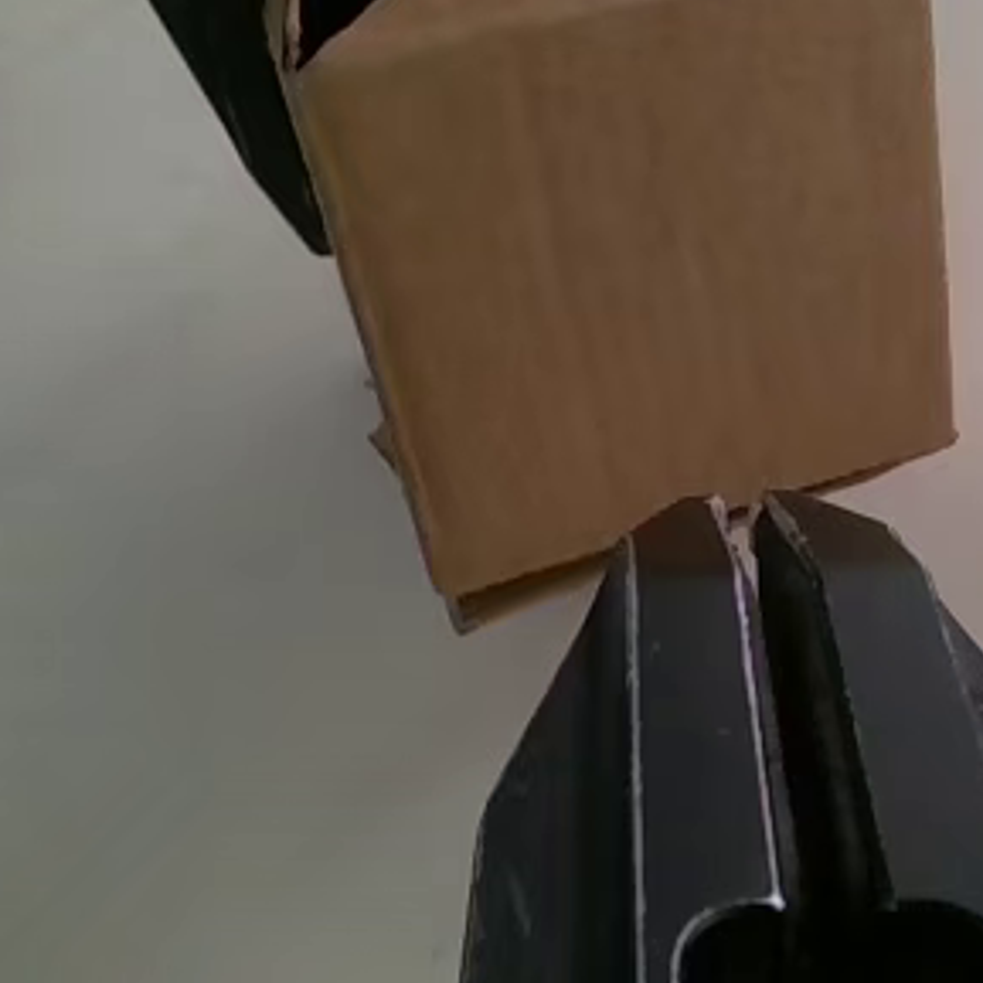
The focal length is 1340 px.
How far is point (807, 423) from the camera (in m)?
0.14
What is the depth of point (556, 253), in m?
0.13
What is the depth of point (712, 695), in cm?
6.9
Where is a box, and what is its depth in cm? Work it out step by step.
Position in the image: (617, 103)
Opposite edges: (310, 165), (926, 24)
Apparent span = sqrt((926 - 310)^2 + (165 - 24)^2) = 632 px
Physical span ≈ 6.1 cm
Depth = focal length * physical span / apparent span = 1340 * 6.1 / 632 = 12.9 cm
